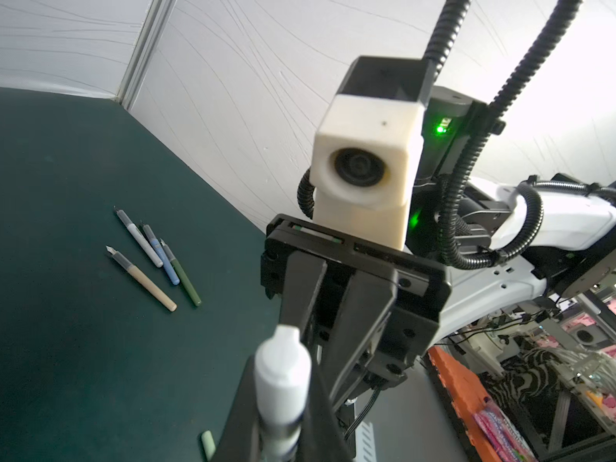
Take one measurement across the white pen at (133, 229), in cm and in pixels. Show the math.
Real size: about 11.4 cm
Endpoints: (118, 209), (161, 266)
Apparent size = sqrt((161 - 118)^2 + (266 - 209)^2) = 71 px
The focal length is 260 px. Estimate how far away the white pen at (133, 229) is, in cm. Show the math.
Distance from the camera = focal length * real size / apparent size = 260 * 11.4 / 71 = 41.7 cm
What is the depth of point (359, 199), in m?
0.10
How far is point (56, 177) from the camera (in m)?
0.40
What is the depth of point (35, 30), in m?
0.46
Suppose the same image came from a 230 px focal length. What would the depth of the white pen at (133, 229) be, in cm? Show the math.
Distance from the camera = focal length * real size / apparent size = 230 * 11.4 / 71 = 36.9 cm
